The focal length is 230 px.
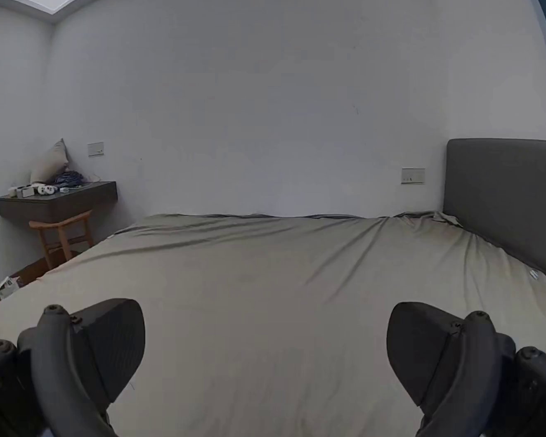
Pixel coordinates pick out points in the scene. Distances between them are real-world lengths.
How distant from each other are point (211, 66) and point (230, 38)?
21.5cm

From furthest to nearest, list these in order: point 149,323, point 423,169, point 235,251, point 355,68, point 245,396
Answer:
point 423,169 → point 355,68 → point 235,251 → point 149,323 → point 245,396

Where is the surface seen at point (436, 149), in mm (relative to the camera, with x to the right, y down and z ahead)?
(1049, -415, 1224)

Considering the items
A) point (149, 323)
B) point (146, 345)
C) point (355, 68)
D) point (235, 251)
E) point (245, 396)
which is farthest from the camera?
point (355, 68)

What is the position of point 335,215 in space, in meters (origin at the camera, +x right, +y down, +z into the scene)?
(0.381, -0.014, 1.397)

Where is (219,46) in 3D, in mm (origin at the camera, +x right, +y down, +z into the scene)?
(-322, -1021, 1125)

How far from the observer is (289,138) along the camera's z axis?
50.38 inches

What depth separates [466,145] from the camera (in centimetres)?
99.5

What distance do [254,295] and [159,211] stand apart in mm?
1101

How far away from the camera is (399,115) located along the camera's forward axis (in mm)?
1188

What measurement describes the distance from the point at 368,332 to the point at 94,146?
194.9cm

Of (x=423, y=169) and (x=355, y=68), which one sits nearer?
(x=355, y=68)

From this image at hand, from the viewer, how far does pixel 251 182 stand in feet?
4.489

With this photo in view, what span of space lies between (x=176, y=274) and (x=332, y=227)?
80.8 cm

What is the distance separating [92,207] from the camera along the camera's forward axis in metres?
1.203

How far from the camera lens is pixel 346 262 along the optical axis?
851 mm

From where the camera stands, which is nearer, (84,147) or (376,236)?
(376,236)

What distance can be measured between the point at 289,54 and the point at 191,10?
0.743 meters

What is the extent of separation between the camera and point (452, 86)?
107.1 cm

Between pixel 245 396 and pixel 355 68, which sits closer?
pixel 245 396

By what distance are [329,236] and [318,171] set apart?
423 mm

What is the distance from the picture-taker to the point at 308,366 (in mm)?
426

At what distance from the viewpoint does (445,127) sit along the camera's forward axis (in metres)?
1.174
